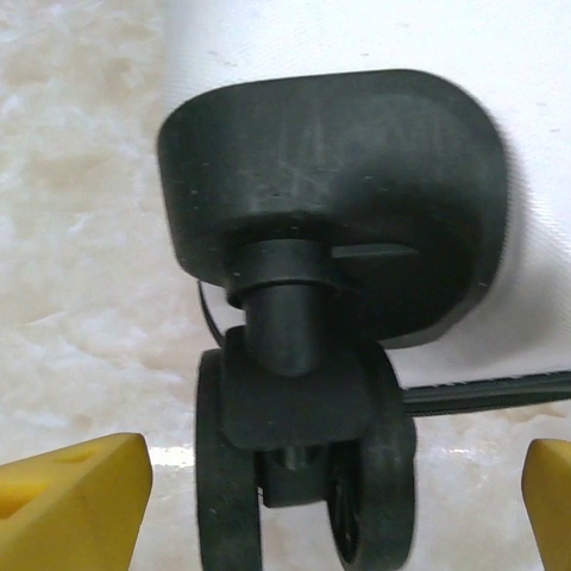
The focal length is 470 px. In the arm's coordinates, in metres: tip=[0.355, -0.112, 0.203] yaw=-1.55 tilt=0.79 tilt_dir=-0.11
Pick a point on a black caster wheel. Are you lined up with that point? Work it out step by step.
Black caster wheel: pixel (371, 496)
Spot straight below the gripper: (337, 460)
Offset right in the image ≈ 0.004 m
Offset up in the image ≈ -0.005 m
Image right, in the arm's axes = (cos(yaw), sin(yaw)) = (cos(-1.55), sin(-1.55)) = (0.021, -1.000)
Image up, in the arm's axes = (-sin(yaw), cos(yaw)) = (1.000, 0.021)
Move = offset right × image right + offset up × image up = 0.004 × (0.021, -1.000) + (-0.005) × (1.000, 0.021) = (-0.005, -0.004) m
Goal = tip + move = (0.355, -0.112) + (-0.005, -0.004) = (0.350, -0.116) m
Length of the move = √((-0.005)² + (-0.004)²) = 0.006 m
Lined up (within 0.02 m)? 0.006 < 0.02, so yes
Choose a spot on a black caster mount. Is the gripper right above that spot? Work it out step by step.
Black caster mount: pixel (339, 201)
Spot straight below the gripper: (337, 460)
Offset right in the image ≈ -0.004 m
Offset up in the image ≈ 0.038 m
Image right, in the arm's axes = (cos(yaw), sin(yaw)) = (cos(-1.55), sin(-1.55)) = (0.021, -1.000)
Image up, in the arm's axes = (-sin(yaw), cos(yaw)) = (1.000, 0.021)
Move = offset right × image right + offset up × image up = -0.004 × (0.021, -1.000) + 0.038 × (1.000, 0.021) = (0.038, 0.005) m
Goal = tip + move = (0.355, -0.112) + (0.038, 0.005) = (0.393, -0.107) m
Length of the move = √(0.038² + 0.005²) = 0.038 m
Lined up (within 0.02 m)? 0.038 ≥ 0.02, so no
